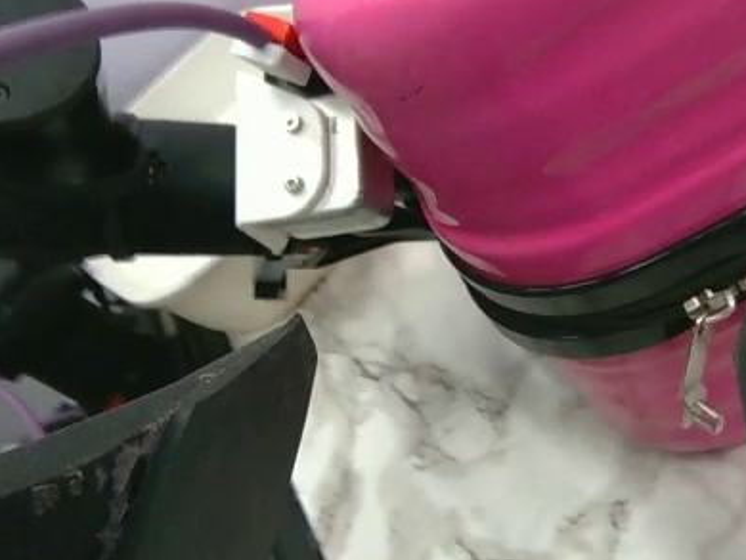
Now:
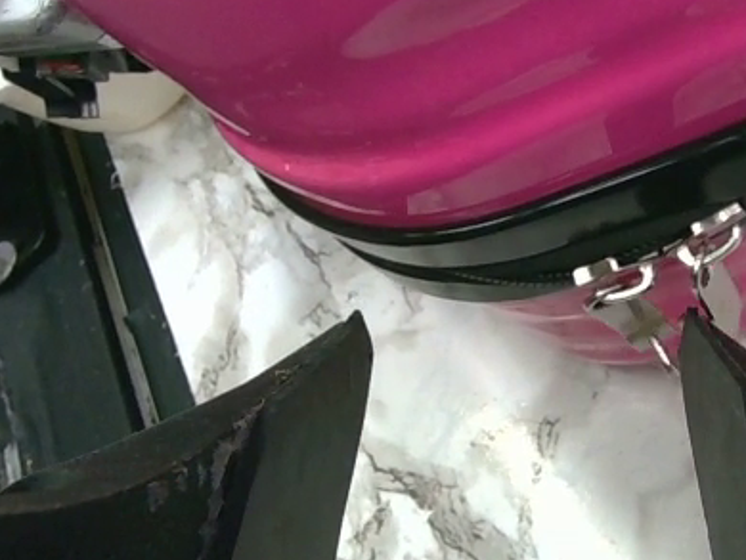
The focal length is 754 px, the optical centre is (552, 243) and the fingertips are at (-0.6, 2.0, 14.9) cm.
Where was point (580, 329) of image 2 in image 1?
[652, 403]
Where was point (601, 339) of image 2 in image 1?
[665, 417]
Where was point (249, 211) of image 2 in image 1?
[358, 378]
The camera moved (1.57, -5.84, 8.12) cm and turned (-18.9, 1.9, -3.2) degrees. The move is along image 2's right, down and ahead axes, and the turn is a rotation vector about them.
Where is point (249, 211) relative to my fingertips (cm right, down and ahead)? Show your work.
Same point in image 1: (358, 378)
Lens distortion: small
Without the rotation = (358, 378) rotated by (18.9, -1.9, 3.2) degrees = (331, 115)
Disparity in y = 115 - 211 = -96 px
Pixels from centre = 115 - 243 = -128 px
Depth = (focal length × move down - pixels from centre × move ahead) / disparity = (754 × (-5.84) - (-128) × 8.12) / (-96) = (-4403.36 - (-1039.36)) / (-96) = -3364 / (-96) = 35.0 cm
Right of the camera = (x - centre x) × depth / focal length = (249 - 552) × 35.0 / 754 = -14.1 cm
Down from the camera = (y - centre y) × depth / focal length = (211 - 243) × 35.0 / 754 = -1.5 cm
From the fingertips = (right, down, depth) - fingertips = (-14.1, -1.5, 35.0) - (-0.6, 2.0, 14.9) = (-13.5, -3.5, 20.1) cm
Would closing now pinch that exact spot? no
